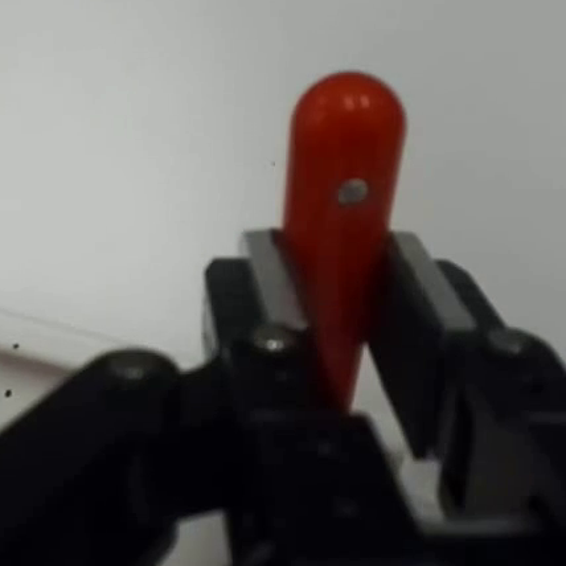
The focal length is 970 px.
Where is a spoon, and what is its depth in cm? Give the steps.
Location: (345, 151)
Edges: (282, 227), (385, 243)
Span in the image = √((385 - 282)² + (243 - 227)²) = 104 px
Actual span ≈ 1.7 cm
Depth = focal length × actual span / span in the image = 970 × 1.7 / 104 = 15.9 cm
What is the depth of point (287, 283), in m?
0.148
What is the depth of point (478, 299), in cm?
14.3
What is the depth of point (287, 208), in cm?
16.4
